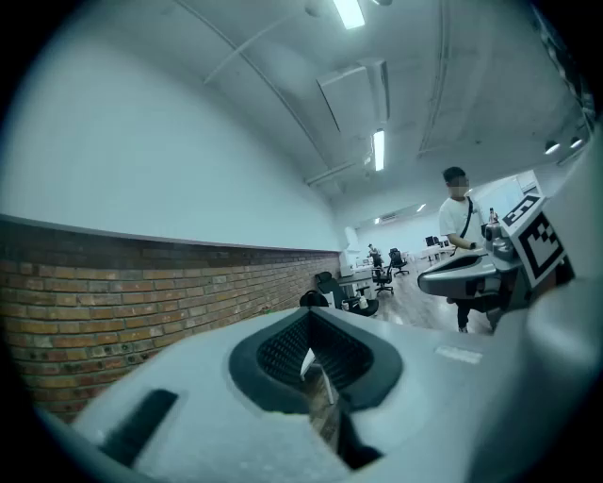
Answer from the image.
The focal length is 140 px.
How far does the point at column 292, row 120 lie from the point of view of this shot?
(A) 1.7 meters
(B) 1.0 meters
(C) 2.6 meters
(A) 1.7 meters
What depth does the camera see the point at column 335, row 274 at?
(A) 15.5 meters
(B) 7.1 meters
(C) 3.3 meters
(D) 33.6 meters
(C) 3.3 meters
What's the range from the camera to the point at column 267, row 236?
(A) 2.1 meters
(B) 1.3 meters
(B) 1.3 meters
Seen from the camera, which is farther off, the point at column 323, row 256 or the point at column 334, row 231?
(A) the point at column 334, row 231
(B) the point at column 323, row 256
(A) the point at column 334, row 231
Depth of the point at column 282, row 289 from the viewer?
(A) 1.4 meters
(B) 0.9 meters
(A) 1.4 meters
